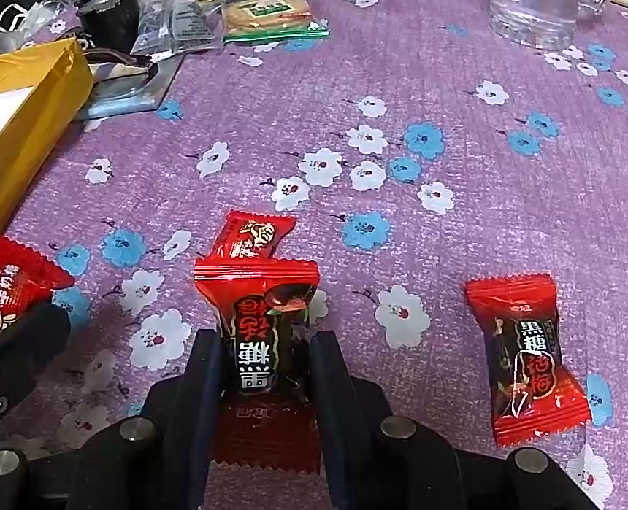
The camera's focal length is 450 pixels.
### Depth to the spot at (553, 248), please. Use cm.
The spot at (553, 248) sits about 18.6 cm away.

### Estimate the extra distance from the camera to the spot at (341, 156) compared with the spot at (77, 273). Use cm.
By about 4.4 cm.

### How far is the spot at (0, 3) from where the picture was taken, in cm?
It's roughly 92.5 cm from the lens.

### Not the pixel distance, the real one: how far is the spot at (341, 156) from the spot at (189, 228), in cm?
8.7 cm or so.

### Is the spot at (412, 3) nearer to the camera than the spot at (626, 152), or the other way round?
It looks like the spot at (626, 152) is nearer.

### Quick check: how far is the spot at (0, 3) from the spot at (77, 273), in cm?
Looks like 131.8 cm.

